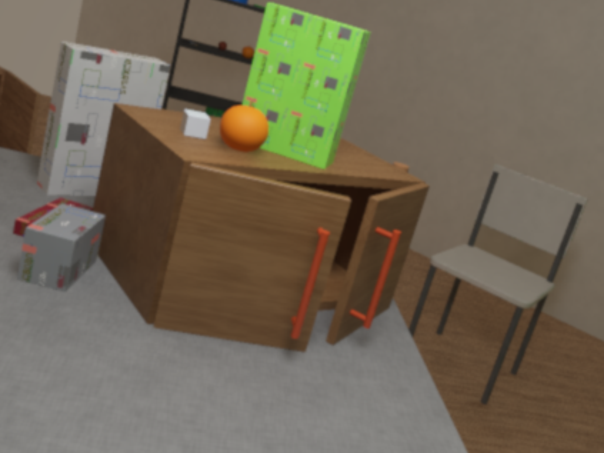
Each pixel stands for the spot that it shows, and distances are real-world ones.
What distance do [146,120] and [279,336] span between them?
37.0 cm

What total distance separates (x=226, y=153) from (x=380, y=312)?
39.5cm

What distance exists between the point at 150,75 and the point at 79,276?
0.462 m

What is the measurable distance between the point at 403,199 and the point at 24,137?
1.544 meters

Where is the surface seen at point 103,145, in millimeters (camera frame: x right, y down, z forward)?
(-375, -155, 1264)

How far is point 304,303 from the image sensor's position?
0.872 metres

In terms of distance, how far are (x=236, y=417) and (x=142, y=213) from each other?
32.2 centimetres

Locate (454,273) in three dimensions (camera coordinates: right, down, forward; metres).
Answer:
(0.612, 0.188, 2.628)

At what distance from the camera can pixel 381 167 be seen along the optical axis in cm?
111.4

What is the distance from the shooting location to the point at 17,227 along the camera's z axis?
3.445ft

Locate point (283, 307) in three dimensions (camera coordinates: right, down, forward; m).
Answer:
(-0.025, 0.110, 0.910)

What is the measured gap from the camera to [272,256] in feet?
2.890

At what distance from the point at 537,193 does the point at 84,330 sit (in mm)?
2338

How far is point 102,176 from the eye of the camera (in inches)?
41.66

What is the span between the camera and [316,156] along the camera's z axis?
3.239 feet

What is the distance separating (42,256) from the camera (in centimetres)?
91.5

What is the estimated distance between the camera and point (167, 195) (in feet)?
2.846

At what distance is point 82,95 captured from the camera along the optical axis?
1198mm
